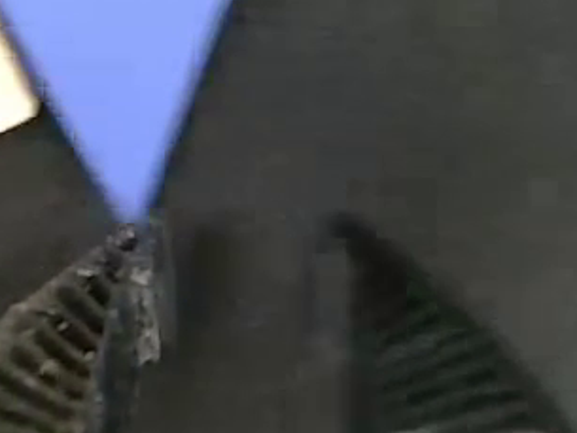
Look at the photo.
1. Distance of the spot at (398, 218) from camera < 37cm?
Yes.
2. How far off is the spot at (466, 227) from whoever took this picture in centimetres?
17.4
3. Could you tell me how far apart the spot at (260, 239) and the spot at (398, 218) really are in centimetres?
2.8
